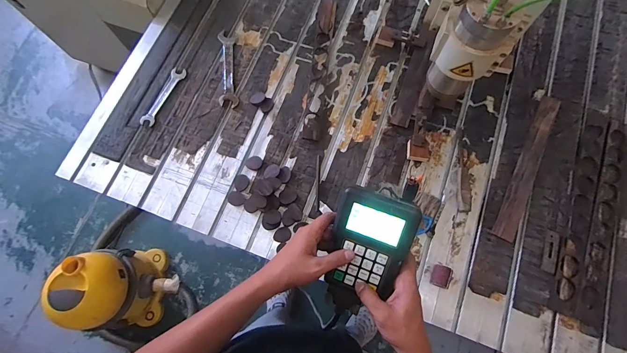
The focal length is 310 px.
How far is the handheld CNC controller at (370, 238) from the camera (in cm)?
44.6
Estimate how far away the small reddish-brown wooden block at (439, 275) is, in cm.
70.9
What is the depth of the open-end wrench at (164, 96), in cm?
86.9
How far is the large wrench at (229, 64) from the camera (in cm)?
89.6
